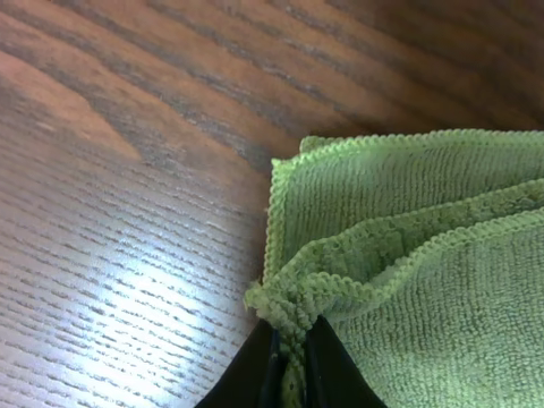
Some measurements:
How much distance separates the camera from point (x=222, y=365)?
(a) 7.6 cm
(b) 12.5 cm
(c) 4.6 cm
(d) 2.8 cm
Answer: b
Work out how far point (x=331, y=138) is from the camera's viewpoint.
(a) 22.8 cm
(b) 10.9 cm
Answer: b
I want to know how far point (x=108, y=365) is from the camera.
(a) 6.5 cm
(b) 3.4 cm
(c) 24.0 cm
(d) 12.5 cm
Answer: d
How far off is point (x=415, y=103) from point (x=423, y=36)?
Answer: 2.2 cm.
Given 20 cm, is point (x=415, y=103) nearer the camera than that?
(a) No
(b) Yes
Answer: b
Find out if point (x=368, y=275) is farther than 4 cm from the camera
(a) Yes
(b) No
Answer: a
